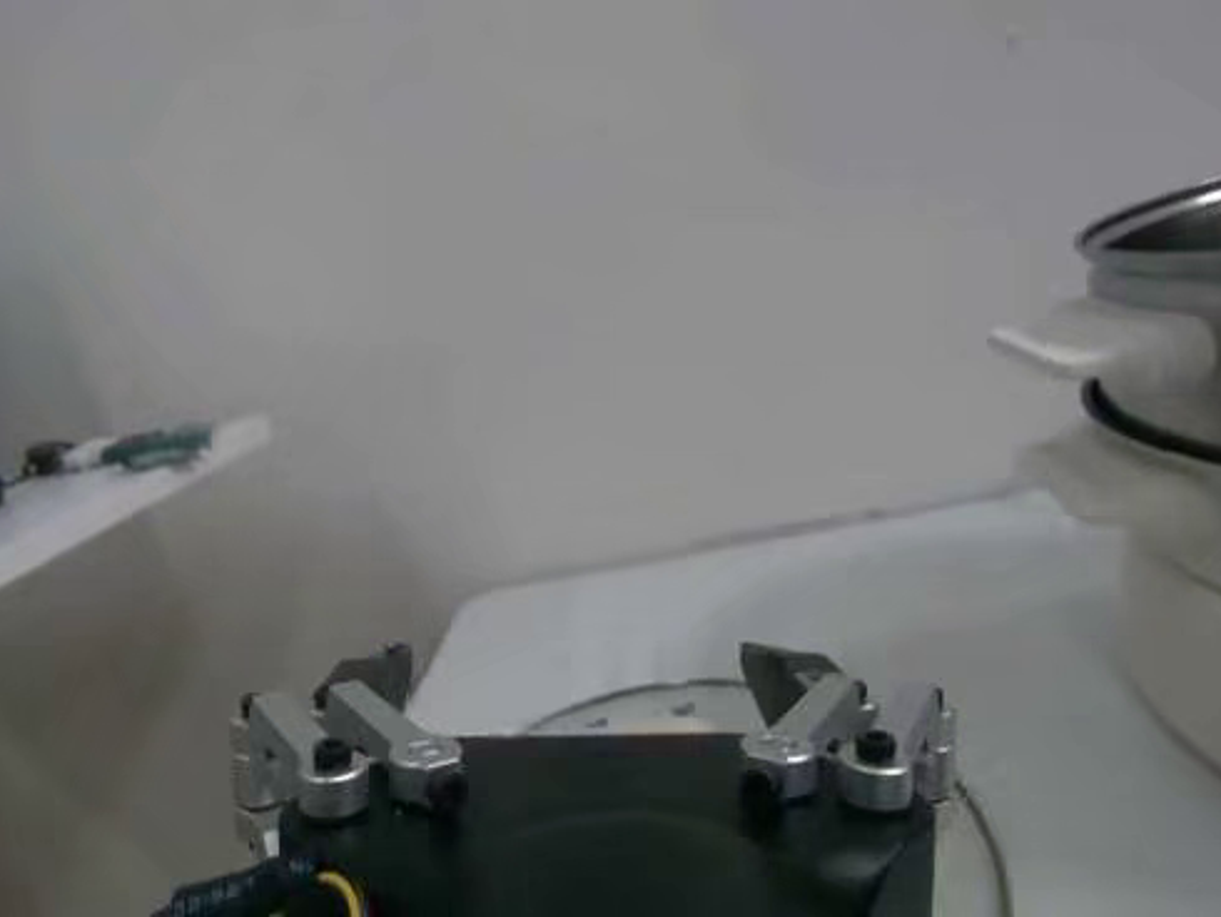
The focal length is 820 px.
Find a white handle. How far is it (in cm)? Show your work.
Location: (1122, 492)
Opposite edges: (1032, 447), (1208, 535)
Apparent size = sqrt((1208 - 1032)**2 + (535 - 447)**2) = 197 px
Real size ~ 8.0 cm
Distance = focal length * real size / apparent size = 820 * 8.0 / 197 = 33.3 cm
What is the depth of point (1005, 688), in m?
0.422
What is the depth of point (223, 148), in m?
0.658
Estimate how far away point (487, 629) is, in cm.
65.5
